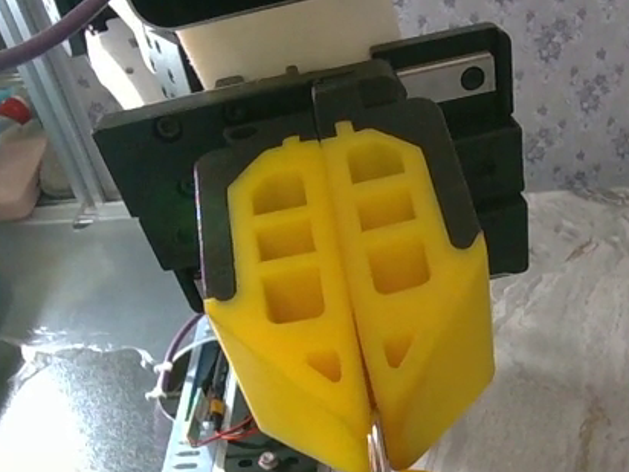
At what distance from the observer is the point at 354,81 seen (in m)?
0.134

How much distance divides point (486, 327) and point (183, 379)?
18.44 inches

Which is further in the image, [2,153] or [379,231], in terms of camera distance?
[2,153]

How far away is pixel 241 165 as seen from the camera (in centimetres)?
12.4

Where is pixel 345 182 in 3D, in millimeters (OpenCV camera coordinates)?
(6, -10, 115)

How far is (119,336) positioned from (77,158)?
0.872 ft

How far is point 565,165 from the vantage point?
2.420 feet

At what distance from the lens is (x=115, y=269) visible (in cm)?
66.4

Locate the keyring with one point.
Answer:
(377,451)

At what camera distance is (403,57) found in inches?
5.93

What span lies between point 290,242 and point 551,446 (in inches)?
15.75

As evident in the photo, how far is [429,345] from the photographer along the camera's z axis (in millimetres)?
93

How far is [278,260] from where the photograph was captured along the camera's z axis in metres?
0.108

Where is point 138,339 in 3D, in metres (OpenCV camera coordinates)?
(-0.164, 0.099, 0.576)

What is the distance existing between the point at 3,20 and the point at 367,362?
0.678 meters

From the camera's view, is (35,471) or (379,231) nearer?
(379,231)

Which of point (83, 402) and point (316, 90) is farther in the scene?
point (83, 402)

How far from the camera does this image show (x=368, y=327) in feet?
0.317
